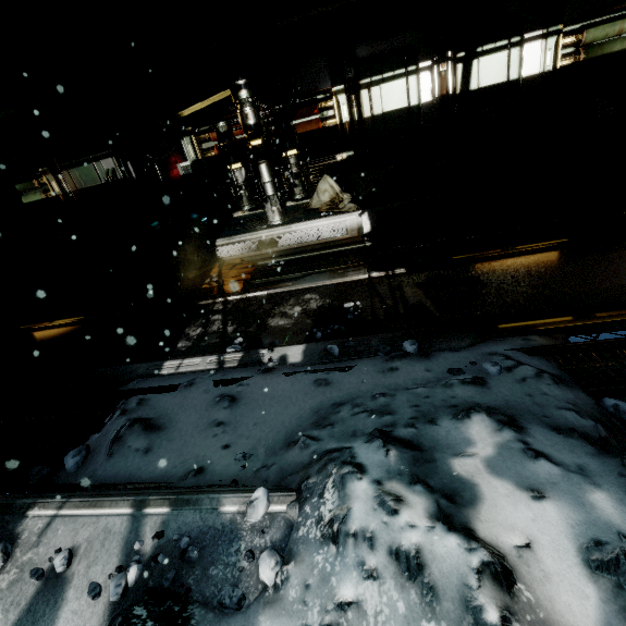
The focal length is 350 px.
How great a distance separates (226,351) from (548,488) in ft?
10.1

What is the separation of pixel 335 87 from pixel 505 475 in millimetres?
7500

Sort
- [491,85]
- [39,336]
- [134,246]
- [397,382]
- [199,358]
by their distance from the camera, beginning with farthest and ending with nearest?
[134,246] > [491,85] > [39,336] > [199,358] > [397,382]

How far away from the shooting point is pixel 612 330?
2945 millimetres

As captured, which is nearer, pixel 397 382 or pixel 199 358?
pixel 397 382

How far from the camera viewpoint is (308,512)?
1539mm

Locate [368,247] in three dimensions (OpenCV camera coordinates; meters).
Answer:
(0.92, -1.09, 5.82)

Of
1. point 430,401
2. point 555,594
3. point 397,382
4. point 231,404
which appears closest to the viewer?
point 555,594

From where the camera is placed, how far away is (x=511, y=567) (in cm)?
112

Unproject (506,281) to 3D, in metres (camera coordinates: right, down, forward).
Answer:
(2.14, -0.35, 3.91)

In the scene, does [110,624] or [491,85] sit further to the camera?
[491,85]

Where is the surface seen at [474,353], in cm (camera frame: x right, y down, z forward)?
(134, 34, 293)

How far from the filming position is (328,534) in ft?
4.40

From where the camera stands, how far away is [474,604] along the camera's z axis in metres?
1.01

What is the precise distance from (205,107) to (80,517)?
733 centimetres

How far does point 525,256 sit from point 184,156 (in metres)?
8.70

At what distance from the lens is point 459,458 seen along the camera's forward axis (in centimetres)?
160

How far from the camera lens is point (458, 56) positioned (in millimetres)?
6518

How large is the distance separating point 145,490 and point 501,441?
1.99 m

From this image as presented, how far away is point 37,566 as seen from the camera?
5.40 ft

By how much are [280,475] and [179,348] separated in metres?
2.66

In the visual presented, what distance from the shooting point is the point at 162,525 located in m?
1.70

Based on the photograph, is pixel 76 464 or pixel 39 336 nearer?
pixel 76 464
